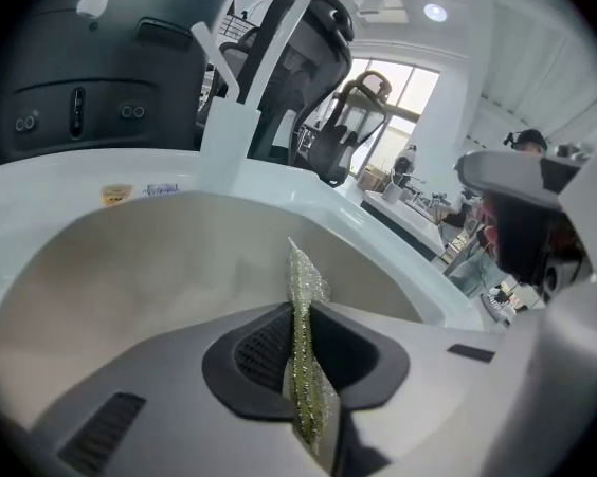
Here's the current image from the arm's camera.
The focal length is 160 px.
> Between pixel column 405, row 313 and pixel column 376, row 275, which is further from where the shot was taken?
The more distant is pixel column 376, row 275.
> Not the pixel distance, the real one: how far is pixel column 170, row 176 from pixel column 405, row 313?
Somewhere around 301 millimetres.
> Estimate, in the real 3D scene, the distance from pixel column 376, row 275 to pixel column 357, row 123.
Straight line: 1110 millimetres.
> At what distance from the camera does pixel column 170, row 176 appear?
166 millimetres or so.
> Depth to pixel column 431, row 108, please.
2723 millimetres from the camera.
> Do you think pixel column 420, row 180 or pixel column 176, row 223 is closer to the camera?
Going with pixel column 176, row 223.
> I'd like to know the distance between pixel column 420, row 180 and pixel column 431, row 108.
It's about 2123 millimetres.
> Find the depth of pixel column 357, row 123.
Looks like 858 millimetres.
